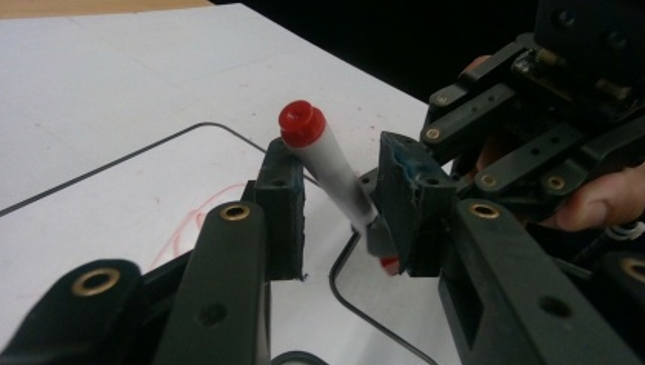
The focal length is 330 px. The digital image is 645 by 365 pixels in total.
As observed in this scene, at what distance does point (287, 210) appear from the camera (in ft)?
0.27

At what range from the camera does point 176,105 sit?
29.3 cm

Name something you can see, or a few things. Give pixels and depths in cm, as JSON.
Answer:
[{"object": "marker", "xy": [328, 164], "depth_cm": 10.0}]

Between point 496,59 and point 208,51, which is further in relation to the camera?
point 208,51

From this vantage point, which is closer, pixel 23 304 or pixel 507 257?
pixel 507 257

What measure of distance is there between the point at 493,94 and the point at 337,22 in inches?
23.62

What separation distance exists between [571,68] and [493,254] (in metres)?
0.12

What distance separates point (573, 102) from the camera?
0.13m

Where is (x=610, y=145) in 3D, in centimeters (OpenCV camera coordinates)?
(10.3, -1.3, 11.9)

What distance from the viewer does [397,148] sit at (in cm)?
10.3

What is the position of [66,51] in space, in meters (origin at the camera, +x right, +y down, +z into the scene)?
(-0.232, -0.119, 0.299)

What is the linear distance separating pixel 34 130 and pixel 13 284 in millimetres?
121

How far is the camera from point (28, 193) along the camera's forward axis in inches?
7.34

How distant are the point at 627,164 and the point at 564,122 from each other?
0.100 ft

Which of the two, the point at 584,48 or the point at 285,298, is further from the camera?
the point at 285,298

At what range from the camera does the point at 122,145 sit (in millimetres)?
237

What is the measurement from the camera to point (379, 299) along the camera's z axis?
21.2 centimetres

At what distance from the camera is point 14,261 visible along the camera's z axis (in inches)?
6.17
